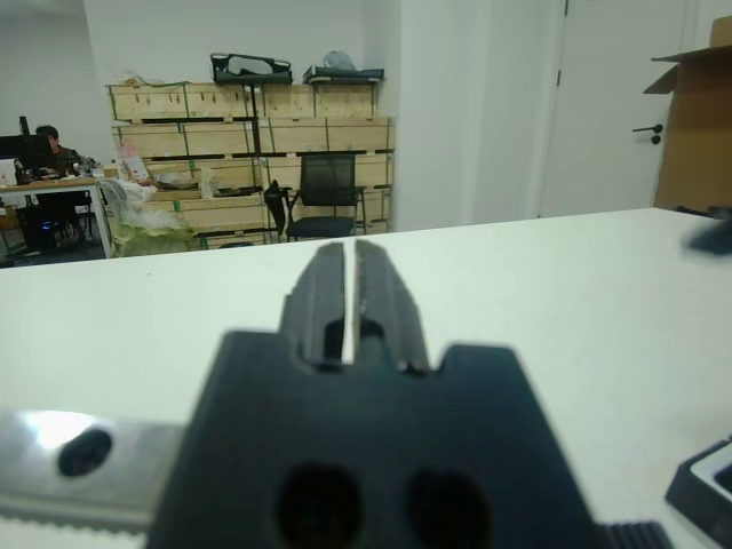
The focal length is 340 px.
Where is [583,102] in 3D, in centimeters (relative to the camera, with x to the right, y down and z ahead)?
(156.6, -114.5, 220.0)

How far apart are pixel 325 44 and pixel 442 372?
3.340 meters

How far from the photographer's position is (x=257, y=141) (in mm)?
2700

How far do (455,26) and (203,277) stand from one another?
264.7 cm

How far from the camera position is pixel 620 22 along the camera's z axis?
72.98 inches

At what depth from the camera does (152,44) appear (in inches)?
101.18

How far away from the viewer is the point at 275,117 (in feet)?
8.848

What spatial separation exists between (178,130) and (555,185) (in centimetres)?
290.8

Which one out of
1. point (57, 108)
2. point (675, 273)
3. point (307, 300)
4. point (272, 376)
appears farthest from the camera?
point (57, 108)

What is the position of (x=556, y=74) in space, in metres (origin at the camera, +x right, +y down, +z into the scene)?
(1.499, -1.435, 2.382)

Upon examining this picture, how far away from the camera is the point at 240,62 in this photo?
251.1 centimetres

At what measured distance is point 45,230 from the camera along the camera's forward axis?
355.9 centimetres

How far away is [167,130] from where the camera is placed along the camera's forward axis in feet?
8.519

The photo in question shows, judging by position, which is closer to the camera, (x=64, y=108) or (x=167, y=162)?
(x=167, y=162)

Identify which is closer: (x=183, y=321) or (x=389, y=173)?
(x=183, y=321)

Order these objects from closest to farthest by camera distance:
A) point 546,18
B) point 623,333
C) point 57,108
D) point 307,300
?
point 307,300
point 623,333
point 546,18
point 57,108

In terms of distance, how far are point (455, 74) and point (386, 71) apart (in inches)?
20.25

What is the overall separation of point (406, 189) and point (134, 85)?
219.2 centimetres

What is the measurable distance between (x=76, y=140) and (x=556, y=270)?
15.883 feet

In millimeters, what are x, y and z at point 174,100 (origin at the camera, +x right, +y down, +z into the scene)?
(-1299, -1334, 2548)

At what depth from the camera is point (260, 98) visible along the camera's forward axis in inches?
104.76

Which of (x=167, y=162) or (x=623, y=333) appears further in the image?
(x=167, y=162)

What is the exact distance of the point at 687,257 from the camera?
0.482m
